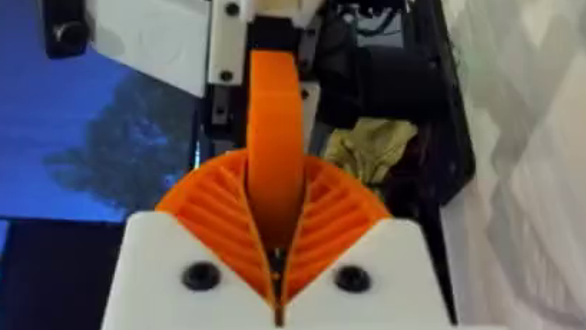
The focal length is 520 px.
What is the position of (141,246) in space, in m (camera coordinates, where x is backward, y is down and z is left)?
(-0.134, 0.021, 0.039)

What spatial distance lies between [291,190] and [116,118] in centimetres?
233.5

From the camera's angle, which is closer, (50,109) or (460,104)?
(460,104)

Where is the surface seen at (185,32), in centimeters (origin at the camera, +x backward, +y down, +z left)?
(-30.7, -8.0, 6.5)

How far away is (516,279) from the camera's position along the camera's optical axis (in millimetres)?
335

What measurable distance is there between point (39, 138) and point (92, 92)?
0.31m

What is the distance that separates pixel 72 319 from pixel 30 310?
5.33 inches

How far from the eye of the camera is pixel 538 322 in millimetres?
310

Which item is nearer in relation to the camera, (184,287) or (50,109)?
(184,287)

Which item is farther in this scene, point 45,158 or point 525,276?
point 45,158

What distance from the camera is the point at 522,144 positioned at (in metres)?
0.33

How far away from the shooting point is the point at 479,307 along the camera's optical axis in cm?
37.8

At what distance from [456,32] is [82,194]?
207.0 centimetres

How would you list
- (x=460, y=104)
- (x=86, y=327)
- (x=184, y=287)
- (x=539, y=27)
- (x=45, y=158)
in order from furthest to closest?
(x=45, y=158) > (x=86, y=327) > (x=460, y=104) > (x=539, y=27) > (x=184, y=287)

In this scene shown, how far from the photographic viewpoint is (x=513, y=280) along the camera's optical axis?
0.34m

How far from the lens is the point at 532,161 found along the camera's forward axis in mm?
322

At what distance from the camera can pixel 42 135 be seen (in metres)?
2.28

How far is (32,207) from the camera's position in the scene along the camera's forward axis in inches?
85.07

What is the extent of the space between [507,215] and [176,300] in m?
0.28

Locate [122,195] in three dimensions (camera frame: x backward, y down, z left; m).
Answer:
(-2.227, 0.132, 0.733)

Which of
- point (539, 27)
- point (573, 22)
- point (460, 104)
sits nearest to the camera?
point (573, 22)

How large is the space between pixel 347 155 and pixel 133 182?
1.00m

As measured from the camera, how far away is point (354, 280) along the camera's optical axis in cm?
13.3
